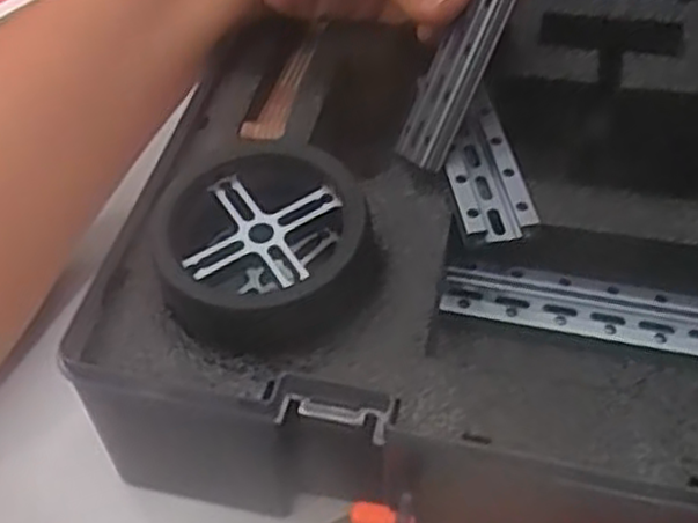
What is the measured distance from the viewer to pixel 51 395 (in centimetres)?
31.7

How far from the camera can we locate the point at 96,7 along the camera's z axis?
31.1cm

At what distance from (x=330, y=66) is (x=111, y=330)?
14.3 cm

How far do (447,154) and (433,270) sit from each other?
4.3 cm

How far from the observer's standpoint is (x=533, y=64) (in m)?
0.332

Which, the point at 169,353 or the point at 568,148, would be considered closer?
the point at 169,353

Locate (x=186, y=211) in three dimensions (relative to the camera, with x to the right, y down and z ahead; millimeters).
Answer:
(-51, -16, 269)

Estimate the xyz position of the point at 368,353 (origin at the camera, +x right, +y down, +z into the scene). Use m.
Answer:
(0.006, 0.027, 0.250)

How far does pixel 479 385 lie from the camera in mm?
240

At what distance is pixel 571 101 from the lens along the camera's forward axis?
0.334m

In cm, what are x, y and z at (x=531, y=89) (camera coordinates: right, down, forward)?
(7.1, -6.6, 33.2)

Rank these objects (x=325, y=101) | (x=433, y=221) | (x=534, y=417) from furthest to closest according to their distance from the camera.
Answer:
(x=325, y=101), (x=433, y=221), (x=534, y=417)

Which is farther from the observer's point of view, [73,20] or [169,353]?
[73,20]

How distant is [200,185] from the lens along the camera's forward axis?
0.887ft

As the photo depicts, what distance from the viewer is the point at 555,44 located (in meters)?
0.343

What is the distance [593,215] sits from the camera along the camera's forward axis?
280mm

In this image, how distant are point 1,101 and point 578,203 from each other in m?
0.201

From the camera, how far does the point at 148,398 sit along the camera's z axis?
0.240 meters

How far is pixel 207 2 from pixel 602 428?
210 millimetres

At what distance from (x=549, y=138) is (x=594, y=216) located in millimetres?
74

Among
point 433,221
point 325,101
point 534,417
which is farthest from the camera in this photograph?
point 325,101

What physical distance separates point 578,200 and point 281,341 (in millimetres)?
110

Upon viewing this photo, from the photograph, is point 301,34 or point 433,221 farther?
point 301,34
